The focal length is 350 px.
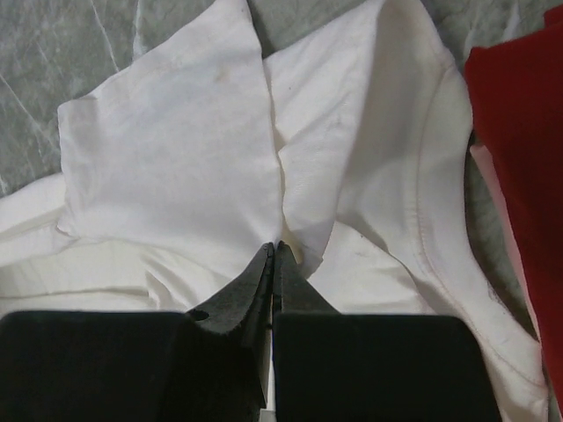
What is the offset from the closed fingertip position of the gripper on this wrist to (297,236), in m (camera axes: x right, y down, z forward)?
(0.010, -0.006, 0.017)

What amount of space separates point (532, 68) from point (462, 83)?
49 mm

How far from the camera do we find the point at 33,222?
343mm

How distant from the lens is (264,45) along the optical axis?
7.66 inches

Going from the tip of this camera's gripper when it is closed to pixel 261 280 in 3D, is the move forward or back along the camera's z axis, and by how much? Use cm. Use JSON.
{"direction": "back", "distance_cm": 4.8}

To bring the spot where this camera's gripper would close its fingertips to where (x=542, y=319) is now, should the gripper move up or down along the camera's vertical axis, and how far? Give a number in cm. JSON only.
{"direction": "down", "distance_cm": 2.6}

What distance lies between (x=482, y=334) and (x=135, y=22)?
29.1 cm

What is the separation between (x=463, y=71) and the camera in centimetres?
15.8

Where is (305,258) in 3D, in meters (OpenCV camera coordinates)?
(0.008, 0.023, 0.162)

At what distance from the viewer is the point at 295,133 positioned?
0.188 m

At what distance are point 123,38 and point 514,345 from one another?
1.018 ft

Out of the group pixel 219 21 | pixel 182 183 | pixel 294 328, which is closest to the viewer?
pixel 294 328

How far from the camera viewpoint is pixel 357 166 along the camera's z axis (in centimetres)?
19.4

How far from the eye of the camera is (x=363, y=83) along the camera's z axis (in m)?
0.158

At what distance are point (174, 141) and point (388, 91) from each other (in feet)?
0.463

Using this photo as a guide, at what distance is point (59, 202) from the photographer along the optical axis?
0.311 meters

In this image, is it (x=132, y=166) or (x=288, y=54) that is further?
(x=132, y=166)

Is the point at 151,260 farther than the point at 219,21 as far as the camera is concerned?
Yes

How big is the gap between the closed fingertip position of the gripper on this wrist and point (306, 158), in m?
0.055

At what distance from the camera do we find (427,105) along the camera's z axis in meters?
0.169

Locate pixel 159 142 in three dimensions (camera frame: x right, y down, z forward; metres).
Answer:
(-0.089, -0.046, 0.239)

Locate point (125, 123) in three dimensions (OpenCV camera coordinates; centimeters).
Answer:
(-11.9, -6.3, 25.1)

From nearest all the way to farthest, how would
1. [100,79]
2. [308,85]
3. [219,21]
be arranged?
[308,85]
[219,21]
[100,79]

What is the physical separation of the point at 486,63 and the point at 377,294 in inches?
5.64

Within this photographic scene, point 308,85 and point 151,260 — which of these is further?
point 151,260

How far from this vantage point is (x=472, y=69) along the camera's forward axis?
12.5cm

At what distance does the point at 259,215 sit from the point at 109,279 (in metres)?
0.218
